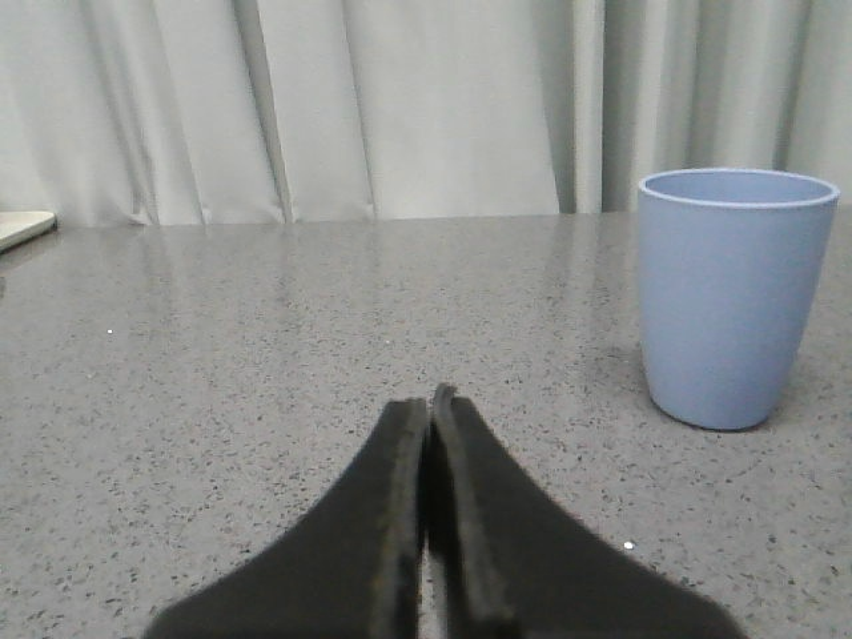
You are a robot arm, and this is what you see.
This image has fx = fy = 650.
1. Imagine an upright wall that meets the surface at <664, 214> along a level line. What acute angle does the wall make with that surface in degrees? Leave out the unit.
7
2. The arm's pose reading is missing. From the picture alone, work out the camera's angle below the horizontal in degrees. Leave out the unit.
22
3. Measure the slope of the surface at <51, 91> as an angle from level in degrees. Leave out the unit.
85
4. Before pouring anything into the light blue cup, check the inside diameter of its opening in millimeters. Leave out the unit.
76
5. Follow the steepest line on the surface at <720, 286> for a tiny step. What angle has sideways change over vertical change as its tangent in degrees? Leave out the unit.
10
